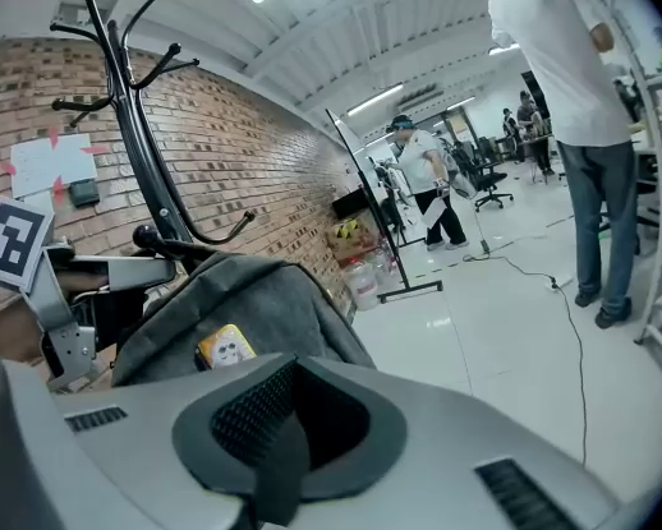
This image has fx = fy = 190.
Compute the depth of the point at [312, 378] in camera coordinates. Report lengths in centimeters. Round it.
That's 8 centimeters.
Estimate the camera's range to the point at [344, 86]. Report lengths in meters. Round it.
The depth is 2.38 meters.
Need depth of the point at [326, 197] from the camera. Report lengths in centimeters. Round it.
I'd estimate 208 centimeters.
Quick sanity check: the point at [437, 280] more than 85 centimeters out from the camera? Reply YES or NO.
YES
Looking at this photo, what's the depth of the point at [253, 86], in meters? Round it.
The camera is 1.46 meters from the point at [253, 86].
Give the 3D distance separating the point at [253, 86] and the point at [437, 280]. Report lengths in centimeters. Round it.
My estimate is 261 centimeters.
